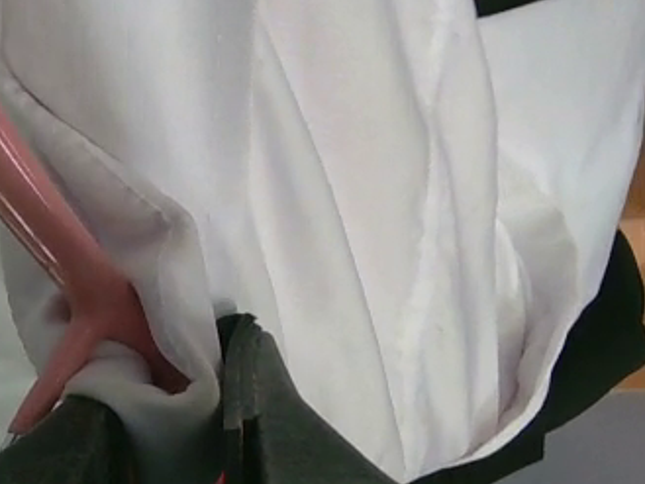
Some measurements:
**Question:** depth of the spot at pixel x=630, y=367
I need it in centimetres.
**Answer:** 38 centimetres.

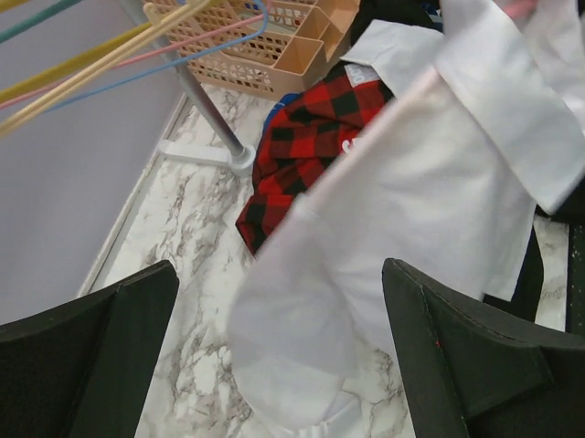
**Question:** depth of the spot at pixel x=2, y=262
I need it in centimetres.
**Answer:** 52 centimetres.

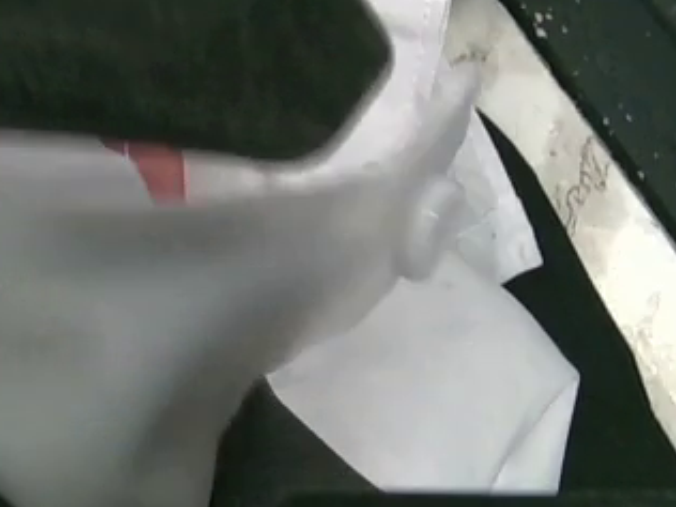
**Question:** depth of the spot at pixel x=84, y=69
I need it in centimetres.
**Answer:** 4 centimetres.

